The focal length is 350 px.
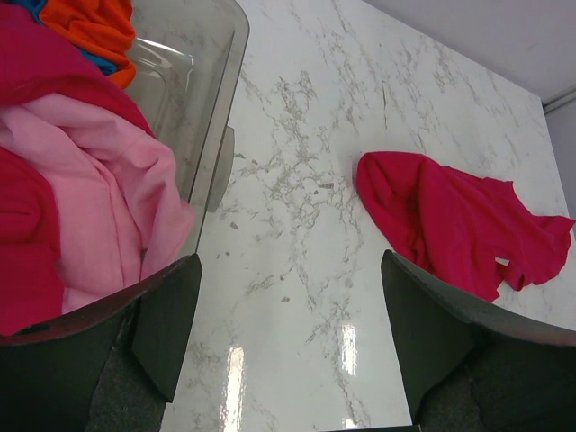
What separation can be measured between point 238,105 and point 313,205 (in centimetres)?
16.4

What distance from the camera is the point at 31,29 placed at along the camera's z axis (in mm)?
263

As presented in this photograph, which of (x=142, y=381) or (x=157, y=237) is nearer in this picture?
(x=142, y=381)

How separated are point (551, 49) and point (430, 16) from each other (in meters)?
0.294

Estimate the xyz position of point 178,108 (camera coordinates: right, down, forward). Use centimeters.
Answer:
(-13.7, -13.1, 42.1)

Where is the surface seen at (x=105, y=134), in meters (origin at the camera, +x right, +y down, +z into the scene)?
(-0.147, -0.065, 0.275)

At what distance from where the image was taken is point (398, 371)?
0.452 metres

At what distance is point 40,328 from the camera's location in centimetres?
7.3

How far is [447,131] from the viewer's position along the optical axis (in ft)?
2.145

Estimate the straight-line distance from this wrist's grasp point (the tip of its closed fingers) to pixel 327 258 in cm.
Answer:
31.0

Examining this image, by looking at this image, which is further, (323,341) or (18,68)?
(323,341)

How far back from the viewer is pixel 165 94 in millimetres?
418

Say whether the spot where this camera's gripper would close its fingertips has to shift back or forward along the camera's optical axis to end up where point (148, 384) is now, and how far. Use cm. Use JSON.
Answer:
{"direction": "back", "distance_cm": 5.3}

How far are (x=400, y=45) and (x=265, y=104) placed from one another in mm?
351

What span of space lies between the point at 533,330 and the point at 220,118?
1.049 ft

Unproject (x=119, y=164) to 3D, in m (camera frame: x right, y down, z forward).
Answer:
(-0.148, -0.045, 0.297)

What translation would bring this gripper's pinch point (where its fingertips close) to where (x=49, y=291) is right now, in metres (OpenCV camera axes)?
(-0.178, 0.036, 0.108)

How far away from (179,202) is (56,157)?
4.03 inches

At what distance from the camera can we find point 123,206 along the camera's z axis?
12.06 inches

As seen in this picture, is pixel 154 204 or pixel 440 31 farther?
pixel 440 31

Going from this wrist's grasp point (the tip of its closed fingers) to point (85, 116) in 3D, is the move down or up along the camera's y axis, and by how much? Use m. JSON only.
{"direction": "up", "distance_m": 0.095}

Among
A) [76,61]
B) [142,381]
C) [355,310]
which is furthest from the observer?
[355,310]

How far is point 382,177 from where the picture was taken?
0.489 meters

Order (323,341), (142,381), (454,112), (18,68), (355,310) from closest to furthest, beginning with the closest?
(142,381) → (18,68) → (323,341) → (355,310) → (454,112)

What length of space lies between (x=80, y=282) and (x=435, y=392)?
28.9 centimetres

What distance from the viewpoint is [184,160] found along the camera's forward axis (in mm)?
405

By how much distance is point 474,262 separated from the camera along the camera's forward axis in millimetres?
533
